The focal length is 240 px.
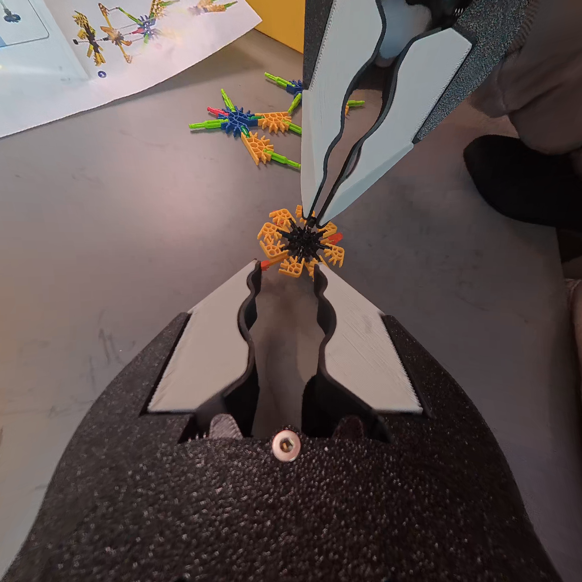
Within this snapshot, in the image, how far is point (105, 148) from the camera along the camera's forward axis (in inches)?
7.85

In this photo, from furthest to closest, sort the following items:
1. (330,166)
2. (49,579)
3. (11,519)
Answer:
(330,166)
(11,519)
(49,579)

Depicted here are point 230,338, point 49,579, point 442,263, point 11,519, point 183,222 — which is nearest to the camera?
point 49,579

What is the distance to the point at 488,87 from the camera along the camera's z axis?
0.215 m

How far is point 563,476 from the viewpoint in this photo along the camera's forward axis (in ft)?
0.553

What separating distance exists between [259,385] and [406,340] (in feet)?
0.328

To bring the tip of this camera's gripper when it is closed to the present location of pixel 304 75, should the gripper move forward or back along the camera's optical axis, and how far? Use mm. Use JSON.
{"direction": "back", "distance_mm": 33}

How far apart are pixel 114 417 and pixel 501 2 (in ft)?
0.665

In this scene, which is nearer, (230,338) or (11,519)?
(230,338)

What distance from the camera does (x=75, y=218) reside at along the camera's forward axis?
0.170m

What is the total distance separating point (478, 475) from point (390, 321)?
0.049 m

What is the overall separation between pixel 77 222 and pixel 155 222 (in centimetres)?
4.9

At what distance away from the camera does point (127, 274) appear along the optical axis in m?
0.162

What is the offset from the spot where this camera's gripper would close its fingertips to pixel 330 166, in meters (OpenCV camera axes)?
(0.040, -0.112, 0.096)

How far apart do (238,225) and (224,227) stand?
0.44 inches

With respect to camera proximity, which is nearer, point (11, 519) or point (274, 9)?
point (11, 519)

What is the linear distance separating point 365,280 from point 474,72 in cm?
12.9

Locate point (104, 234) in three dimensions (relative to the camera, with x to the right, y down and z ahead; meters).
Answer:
(-0.130, -0.039, 0.170)

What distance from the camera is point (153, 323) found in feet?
0.504

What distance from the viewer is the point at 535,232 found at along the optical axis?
0.273 metres

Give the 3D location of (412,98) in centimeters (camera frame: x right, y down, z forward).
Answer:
(5.9, -9.3, 11.8)

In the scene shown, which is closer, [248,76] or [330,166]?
[330,166]

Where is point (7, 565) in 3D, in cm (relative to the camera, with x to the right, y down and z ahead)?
(-11.9, 11.6, 10.3)

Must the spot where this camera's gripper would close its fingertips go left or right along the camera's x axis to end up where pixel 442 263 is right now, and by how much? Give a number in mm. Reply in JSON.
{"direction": "right", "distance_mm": 140}

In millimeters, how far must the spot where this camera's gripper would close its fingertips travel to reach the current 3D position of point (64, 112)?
237

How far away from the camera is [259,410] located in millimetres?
147

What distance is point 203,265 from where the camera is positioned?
0.176 meters
